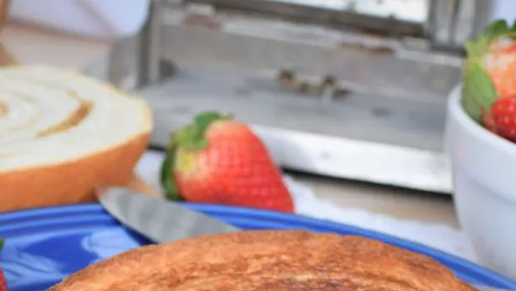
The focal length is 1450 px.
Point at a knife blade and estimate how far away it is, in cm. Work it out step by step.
Pixel: (158, 216)
Endpoints: (99, 201), (238, 230)
Size in the image = sqrt((238 - 99)^2 + (230 - 201)^2) = 142 px
Physical size ≈ 3.8 cm
Distance from the camera = focal length * physical size / size in the image = 1450 * 3.8 / 142 = 38.8 cm
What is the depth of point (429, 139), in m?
0.495
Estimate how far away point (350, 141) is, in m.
0.490
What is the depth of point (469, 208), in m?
0.407
